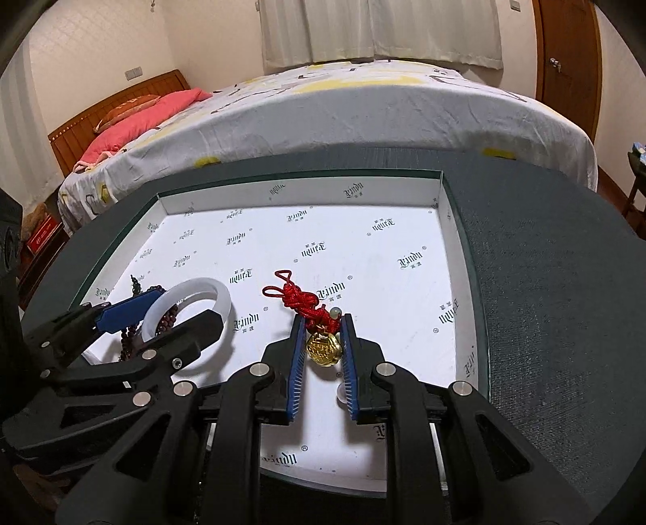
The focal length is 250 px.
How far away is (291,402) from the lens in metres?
0.07

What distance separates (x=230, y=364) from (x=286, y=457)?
0.212 feet

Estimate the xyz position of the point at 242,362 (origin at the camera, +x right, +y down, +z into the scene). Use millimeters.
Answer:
(-48, 60, 134)

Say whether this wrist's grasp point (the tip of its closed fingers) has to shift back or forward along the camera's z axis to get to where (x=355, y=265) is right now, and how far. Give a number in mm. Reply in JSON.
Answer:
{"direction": "forward", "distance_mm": 41}

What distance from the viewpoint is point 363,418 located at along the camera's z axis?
6.4cm

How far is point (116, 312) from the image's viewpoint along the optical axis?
0.404 ft

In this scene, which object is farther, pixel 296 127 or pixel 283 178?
pixel 296 127

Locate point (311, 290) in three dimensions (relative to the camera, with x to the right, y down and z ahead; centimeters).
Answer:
(-0.8, 1.9, 16.3)

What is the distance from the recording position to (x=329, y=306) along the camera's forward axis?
152 mm

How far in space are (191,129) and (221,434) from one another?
587mm

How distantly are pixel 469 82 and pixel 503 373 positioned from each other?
0.67 m

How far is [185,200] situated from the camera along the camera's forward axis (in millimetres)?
260

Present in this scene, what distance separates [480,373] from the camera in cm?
8.2

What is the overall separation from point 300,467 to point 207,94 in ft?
5.92

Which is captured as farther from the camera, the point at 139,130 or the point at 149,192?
the point at 139,130

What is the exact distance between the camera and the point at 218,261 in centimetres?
19.8

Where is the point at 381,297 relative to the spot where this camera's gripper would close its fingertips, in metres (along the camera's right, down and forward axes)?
(0.035, -0.014, 0.021)

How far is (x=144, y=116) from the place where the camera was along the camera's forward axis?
0.90 m

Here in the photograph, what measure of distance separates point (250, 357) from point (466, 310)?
0.12 meters

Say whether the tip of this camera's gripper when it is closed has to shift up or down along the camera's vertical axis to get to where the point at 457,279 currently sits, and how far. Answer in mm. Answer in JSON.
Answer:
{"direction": "up", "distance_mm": 25}

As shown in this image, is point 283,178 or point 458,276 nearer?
point 458,276

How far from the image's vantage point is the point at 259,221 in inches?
8.93

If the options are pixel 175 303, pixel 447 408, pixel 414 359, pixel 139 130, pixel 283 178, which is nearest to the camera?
pixel 447 408

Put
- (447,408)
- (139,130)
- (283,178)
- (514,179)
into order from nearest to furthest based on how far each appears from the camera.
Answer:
1. (447,408)
2. (283,178)
3. (514,179)
4. (139,130)

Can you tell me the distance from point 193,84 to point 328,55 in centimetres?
122.0

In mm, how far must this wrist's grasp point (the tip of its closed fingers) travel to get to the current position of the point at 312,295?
21

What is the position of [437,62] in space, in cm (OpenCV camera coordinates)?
(73.7, -127.7, 109.6)
